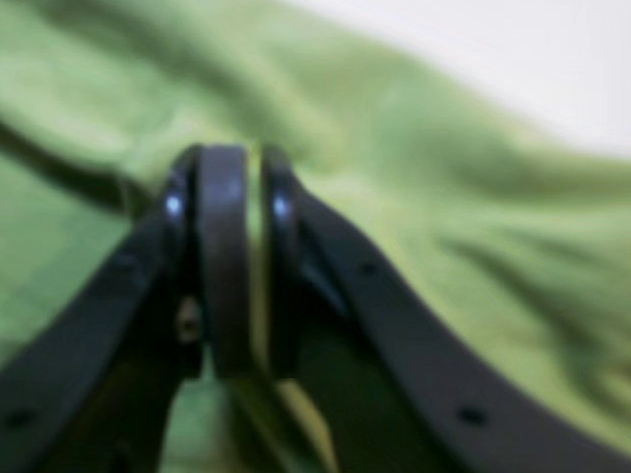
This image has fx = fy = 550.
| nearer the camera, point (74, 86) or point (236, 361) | Point (236, 361) |
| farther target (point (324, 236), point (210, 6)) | Point (210, 6) |
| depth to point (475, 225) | 0.145 meters |
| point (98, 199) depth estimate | 0.137 meters |
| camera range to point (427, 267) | 0.141 meters |
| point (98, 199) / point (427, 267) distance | 0.086 meters |
